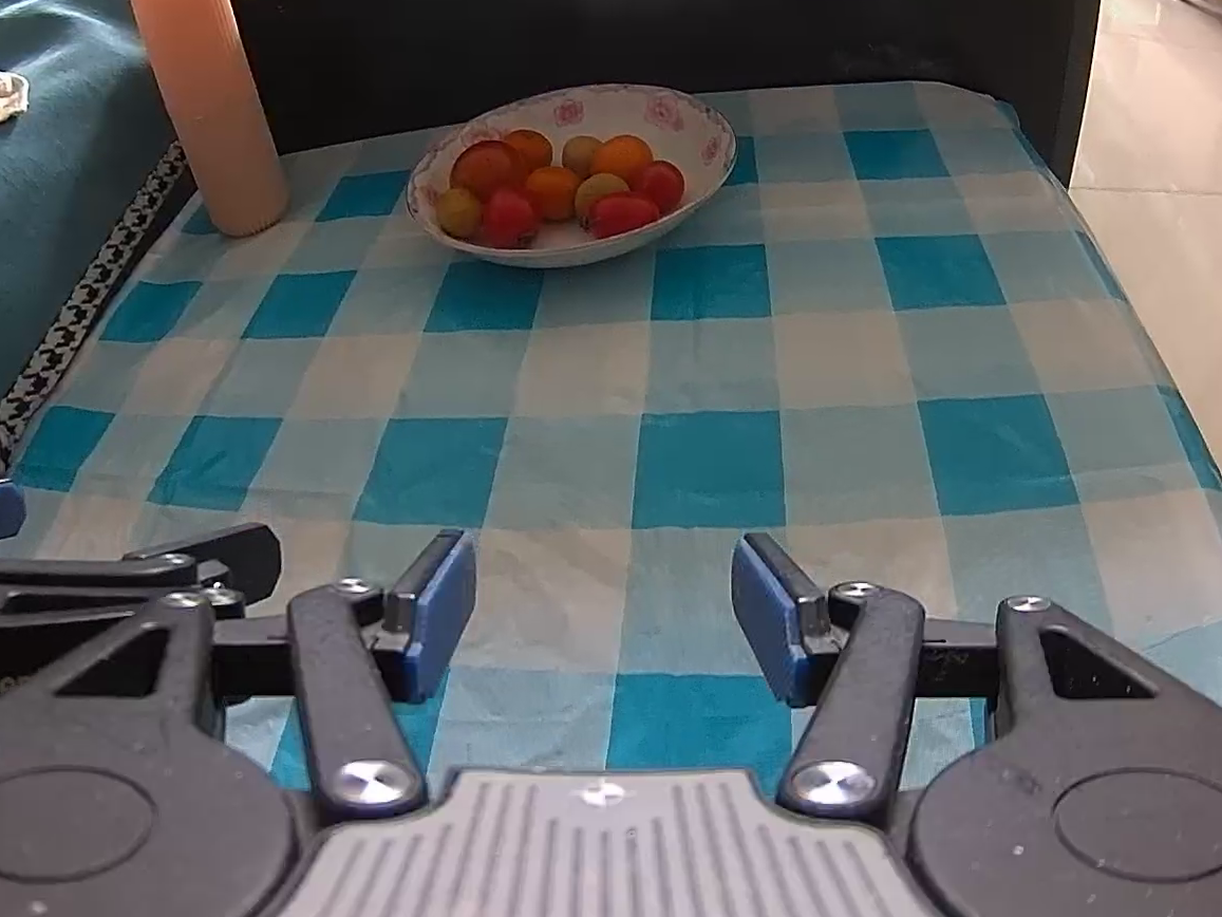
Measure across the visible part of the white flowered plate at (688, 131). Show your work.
Actual size ~ 18.1 cm
Edges: (408, 207), (736, 146)
Size in the image = sqrt((736 - 408)**2 + (207 - 146)**2) = 334 px
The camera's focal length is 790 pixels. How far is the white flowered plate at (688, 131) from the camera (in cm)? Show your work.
Distance from the camera = focal length * actual size / size in the image = 790 * 18.1 / 334 = 42.8 cm
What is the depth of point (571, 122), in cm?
48.5
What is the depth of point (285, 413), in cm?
35.8
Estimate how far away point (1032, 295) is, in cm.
33.4
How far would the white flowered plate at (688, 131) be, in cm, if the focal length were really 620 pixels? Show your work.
Distance from the camera = focal length * actual size / size in the image = 620 * 18.1 / 334 = 33.6 cm
